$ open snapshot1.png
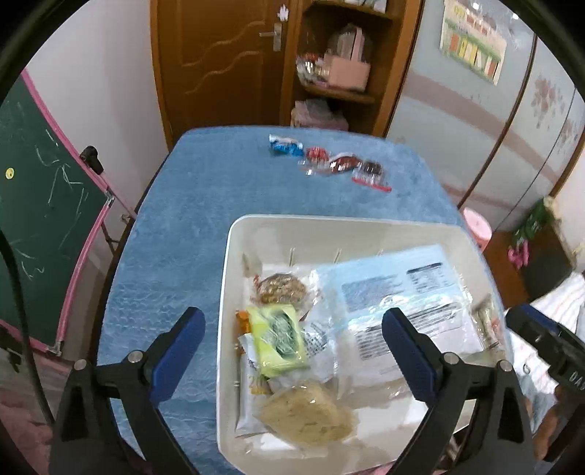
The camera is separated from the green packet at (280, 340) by 17.1 centimeters.
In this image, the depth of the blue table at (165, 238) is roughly 30.0 centimeters.
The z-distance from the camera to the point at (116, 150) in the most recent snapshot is 81.7 centimeters.
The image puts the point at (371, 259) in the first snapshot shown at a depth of 21.5 centimeters.
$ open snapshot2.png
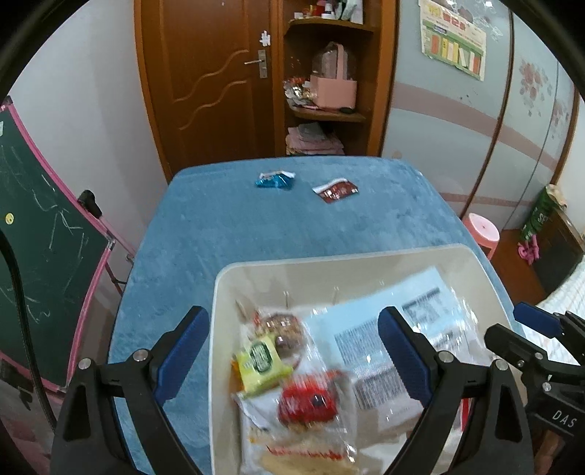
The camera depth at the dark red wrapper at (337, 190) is 43.2 centimeters.
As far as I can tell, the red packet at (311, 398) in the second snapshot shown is 12.3 centimeters from the camera.
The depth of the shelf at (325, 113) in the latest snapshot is 79.1 centimeters.
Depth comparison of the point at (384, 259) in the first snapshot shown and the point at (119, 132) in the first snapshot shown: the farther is the point at (119, 132) in the first snapshot shown.
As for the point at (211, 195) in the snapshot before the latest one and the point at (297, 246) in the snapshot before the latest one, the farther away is the point at (211, 195) in the snapshot before the latest one.
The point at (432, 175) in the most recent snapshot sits 92.8 centimeters from the camera.
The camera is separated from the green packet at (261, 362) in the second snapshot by 17.7 centimeters.
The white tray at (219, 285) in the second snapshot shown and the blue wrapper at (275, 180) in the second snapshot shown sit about 30.6 centimeters from each other.
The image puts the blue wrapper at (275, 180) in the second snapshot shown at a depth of 45.1 centimeters.
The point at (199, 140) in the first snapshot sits 46.5 centimeters from the camera.
